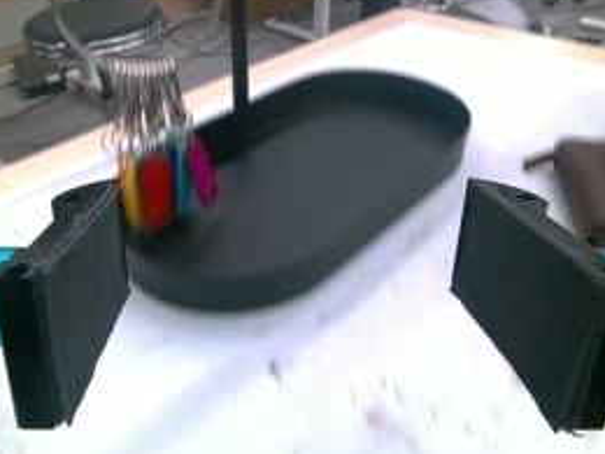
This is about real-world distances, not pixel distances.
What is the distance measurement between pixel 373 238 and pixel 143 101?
0.159 metres

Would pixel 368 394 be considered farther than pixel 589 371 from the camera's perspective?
Yes

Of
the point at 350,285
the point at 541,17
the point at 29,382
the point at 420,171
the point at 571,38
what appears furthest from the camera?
the point at 541,17

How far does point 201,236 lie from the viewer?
1.050 feet

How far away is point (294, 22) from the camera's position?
255.1cm

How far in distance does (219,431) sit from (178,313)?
0.073 metres

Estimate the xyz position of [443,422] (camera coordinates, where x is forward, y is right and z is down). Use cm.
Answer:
(23.1, 6.0, 8.5)

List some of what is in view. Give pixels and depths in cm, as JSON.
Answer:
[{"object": "keys", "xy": [154, 161], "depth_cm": 28.4}]

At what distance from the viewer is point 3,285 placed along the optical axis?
66mm

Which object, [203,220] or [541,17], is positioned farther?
[541,17]

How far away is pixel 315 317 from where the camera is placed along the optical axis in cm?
27.3

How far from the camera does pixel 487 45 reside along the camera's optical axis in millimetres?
588

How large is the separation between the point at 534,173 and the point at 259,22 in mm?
2472

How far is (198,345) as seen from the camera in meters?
0.256

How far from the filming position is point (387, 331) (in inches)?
10.55

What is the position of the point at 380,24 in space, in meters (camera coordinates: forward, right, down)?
(0.685, 0.104, -0.273)

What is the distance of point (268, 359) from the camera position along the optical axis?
25.1 centimetres

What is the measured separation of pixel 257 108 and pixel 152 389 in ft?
0.815
